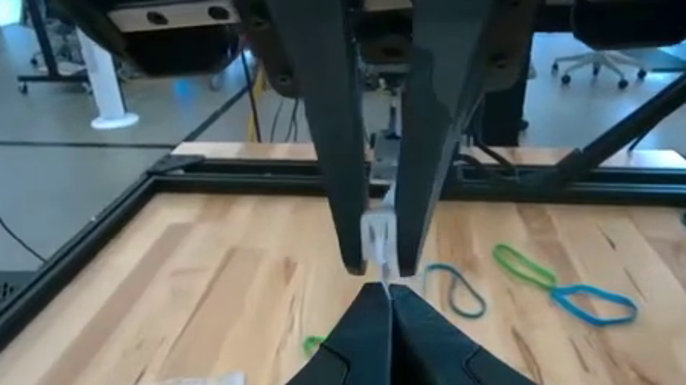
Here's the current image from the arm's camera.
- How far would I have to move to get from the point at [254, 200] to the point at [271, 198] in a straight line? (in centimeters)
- 2.1 cm
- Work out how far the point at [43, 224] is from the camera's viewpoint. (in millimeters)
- 2137 mm
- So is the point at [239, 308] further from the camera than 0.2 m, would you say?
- yes
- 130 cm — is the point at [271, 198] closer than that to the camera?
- yes
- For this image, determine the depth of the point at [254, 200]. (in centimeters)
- 62.9 cm
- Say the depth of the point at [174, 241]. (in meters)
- 0.546 m
